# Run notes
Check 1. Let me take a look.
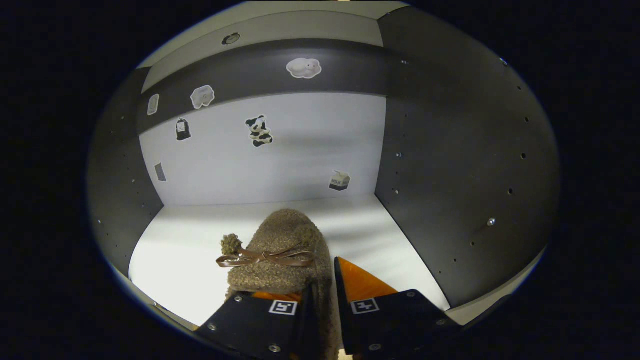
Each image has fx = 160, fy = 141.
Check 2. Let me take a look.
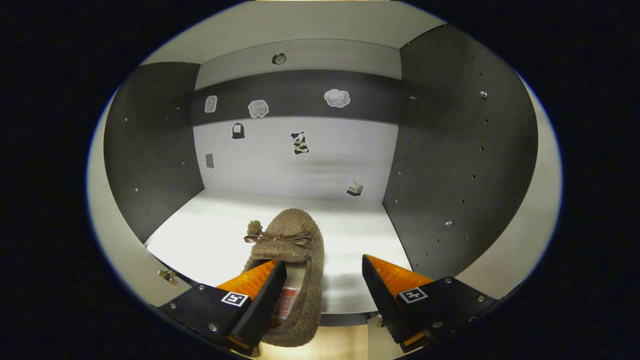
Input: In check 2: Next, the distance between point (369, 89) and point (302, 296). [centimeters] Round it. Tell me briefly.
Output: I'd say 38 cm.
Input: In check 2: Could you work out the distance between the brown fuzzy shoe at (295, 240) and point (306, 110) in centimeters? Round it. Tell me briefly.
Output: Around 27 cm.
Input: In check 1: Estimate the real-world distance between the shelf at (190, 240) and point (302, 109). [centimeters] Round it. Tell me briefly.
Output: It's about 32 cm.
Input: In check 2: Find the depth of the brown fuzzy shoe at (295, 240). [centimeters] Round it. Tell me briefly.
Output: That's 16 cm.
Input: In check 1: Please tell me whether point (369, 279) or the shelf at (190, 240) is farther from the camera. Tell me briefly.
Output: That would be the shelf at (190, 240).
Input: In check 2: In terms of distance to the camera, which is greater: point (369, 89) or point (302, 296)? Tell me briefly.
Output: Point (369, 89) is more distant.
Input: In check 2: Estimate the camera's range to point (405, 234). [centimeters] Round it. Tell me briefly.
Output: Its depth is about 24 cm.
